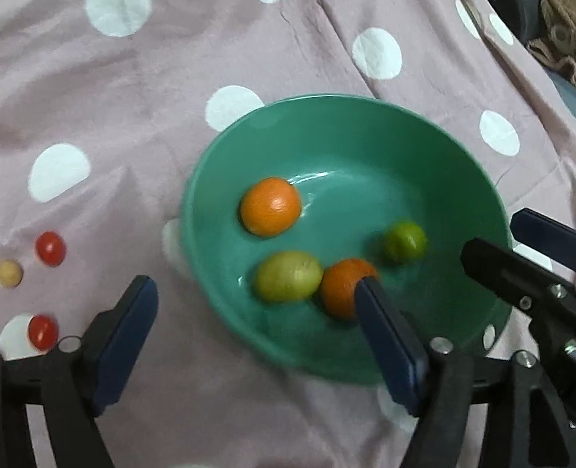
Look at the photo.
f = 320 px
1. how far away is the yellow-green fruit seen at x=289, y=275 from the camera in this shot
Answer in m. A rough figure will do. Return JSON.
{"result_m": 0.20}
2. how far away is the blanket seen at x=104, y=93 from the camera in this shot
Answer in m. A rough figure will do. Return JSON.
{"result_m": 0.25}
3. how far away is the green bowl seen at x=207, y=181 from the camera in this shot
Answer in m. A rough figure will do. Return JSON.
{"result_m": 0.19}
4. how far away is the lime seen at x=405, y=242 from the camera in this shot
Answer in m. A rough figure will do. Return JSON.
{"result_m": 0.22}
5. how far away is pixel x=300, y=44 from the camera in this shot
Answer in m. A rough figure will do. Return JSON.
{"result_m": 0.35}
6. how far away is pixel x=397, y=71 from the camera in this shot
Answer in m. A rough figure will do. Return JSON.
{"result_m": 0.34}
